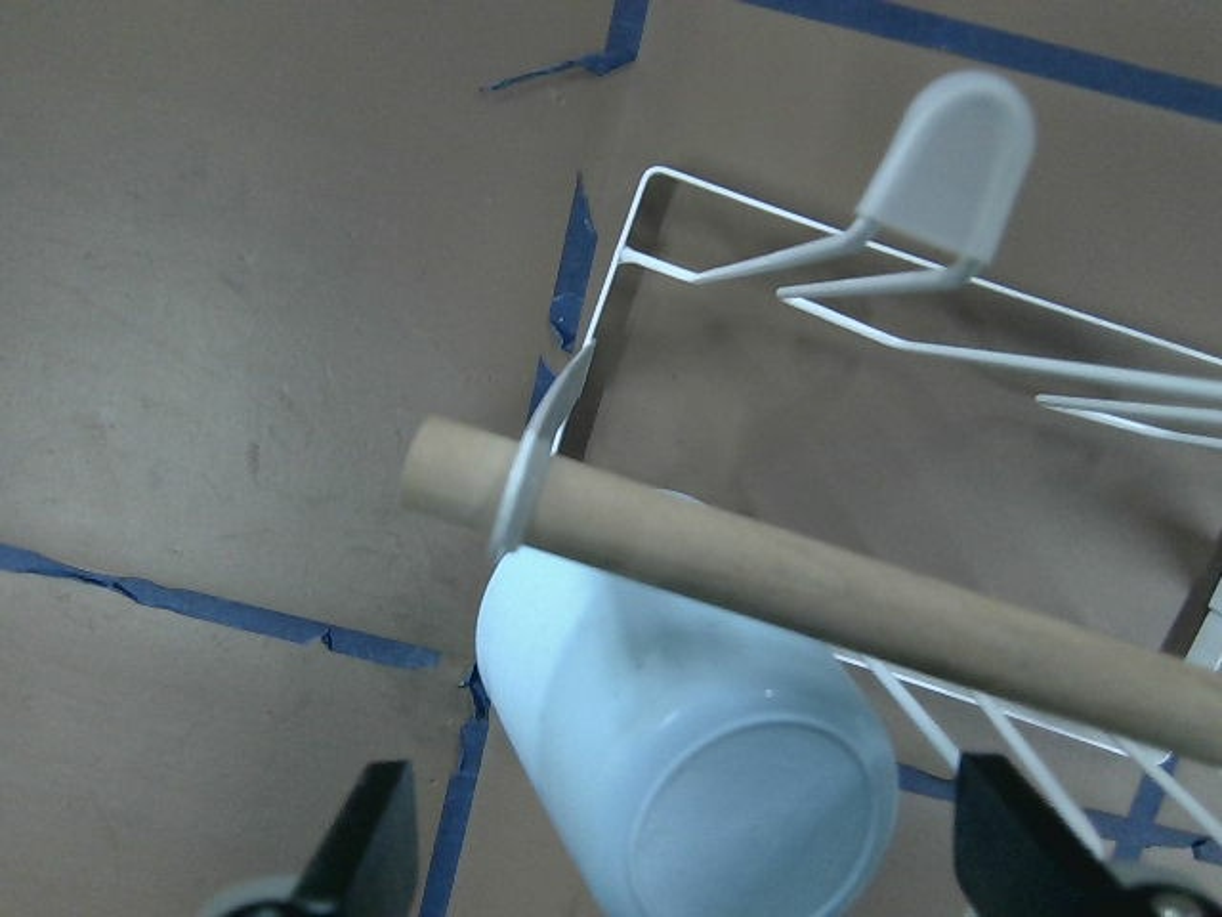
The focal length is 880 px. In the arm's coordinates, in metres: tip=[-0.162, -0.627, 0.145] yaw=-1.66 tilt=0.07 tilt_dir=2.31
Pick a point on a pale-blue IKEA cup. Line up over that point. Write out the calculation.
Pale-blue IKEA cup: at (650, 736)
Spot straight below the gripper: (681, 785)
Offset right in the image: about -0.005 m
Offset up in the image: about 0.016 m
Image right, in the arm's axes = (cos(yaw), sin(yaw)) = (cos(-1.66), sin(-1.66)) = (-0.089, -0.996)
Image up, in the arm's axes = (-sin(yaw), cos(yaw)) = (0.996, -0.089)
Move = offset right * image right + offset up * image up = -0.005 * (-0.089, -0.996) + 0.016 * (0.996, -0.089) = (0.016, 0.004) m
New position = tip + move = (-0.162, -0.627) + (0.016, 0.004) = (-0.146, -0.623) m
Distance to move = sqrt(0.016^2 + 0.004^2) = 0.016 m
Lined up already (within 0.02 m)? 0.016 < 0.02, so yes
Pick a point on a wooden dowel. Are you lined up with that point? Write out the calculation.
Wooden dowel: at (860, 593)
Spot straight below the gripper: (681, 785)
Offset right in the image: about 0.024 m
Offset up in the image: about 0.045 m
Image right, in the arm's axes = (cos(yaw), sin(yaw)) = (cos(-1.66), sin(-1.66)) = (-0.089, -0.996)
Image up, in the arm's axes = (-sin(yaw), cos(yaw)) = (0.996, -0.089)
Move = offset right * image right + offset up * image up = 0.024 * (-0.089, -0.996) + 0.045 * (0.996, -0.089) = (0.043, -0.028) m
New position = tip + move = (-0.162, -0.627) + (0.043, -0.028) = (-0.119, -0.655) m
Distance to move = sqrt(0.043^2 + (-0.028)^2) = 0.051 m
Lined up (within 0.02 m)? 0.051 >= 0.02, so no
